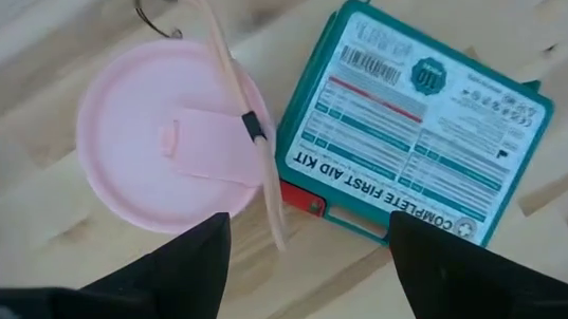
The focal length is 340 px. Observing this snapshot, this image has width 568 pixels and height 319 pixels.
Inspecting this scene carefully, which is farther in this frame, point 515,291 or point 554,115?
point 554,115

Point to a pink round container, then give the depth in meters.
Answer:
(170, 134), 0.158 meters

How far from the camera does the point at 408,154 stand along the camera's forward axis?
20.2 centimetres

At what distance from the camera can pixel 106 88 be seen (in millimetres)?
153

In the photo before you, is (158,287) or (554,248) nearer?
(158,287)

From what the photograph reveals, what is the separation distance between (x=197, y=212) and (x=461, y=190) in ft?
0.508

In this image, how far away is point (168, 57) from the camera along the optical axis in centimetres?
15.5

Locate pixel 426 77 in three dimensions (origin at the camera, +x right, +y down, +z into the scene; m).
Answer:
(0.083, -0.047, 0.200)

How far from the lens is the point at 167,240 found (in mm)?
247

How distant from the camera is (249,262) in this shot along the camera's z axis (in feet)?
0.827

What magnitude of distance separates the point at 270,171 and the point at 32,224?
20.0 cm

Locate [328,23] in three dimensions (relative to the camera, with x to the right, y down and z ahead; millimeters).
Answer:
(29, -89, 227)

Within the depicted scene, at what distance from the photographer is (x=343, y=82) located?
0.198 metres

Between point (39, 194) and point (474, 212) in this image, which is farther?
point (39, 194)

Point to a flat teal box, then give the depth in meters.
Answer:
[419,126], 0.201 meters

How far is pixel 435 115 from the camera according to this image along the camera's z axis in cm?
20.1

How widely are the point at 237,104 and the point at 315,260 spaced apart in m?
0.148

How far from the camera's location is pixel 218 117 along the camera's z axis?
0.517 feet

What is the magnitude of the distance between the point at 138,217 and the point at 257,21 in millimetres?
156
